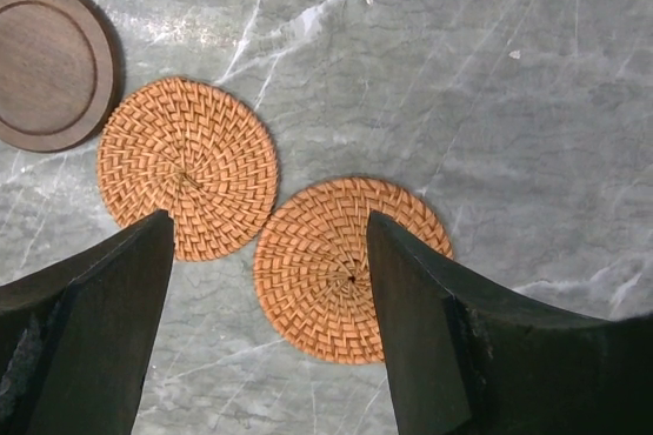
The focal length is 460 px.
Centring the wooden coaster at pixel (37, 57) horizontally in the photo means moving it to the right.
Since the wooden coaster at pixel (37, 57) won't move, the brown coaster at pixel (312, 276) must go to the left in the image to meet it.
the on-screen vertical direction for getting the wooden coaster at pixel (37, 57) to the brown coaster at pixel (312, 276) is down
